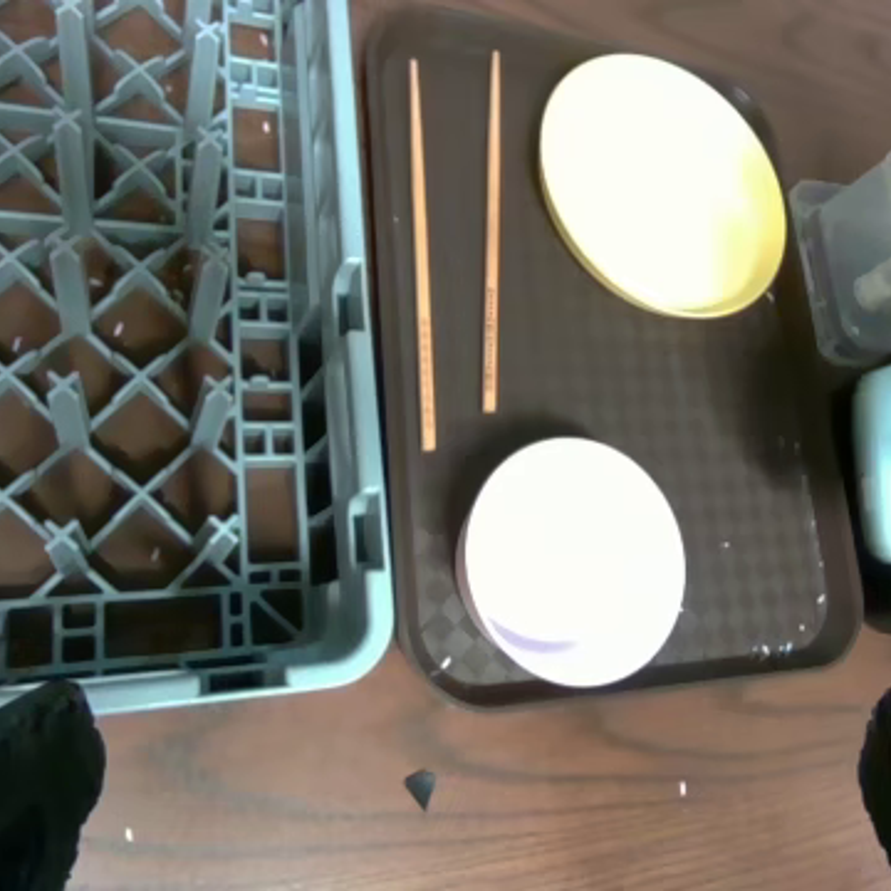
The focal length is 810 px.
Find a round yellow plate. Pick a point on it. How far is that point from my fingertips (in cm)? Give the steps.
Where the fingertips would meet: pixel (462, 731), depth ≈ 9.5 cm
Round yellow plate: pixel (659, 184), depth ≈ 52.9 cm
Ahead = object depth − fingertip depth = 52.9 − 9.5 = 43.4 cm
Right of the fingertips ≈ 12.5 cm
Down from the fingertips ≈ -20.6 cm
Distance = √(ahead² + right² + down²) = √(43.4² + 12.5² + (-20.6)²) = 49.6 cm
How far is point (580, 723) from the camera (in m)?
0.42
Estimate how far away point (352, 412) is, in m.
0.32
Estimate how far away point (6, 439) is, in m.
0.35
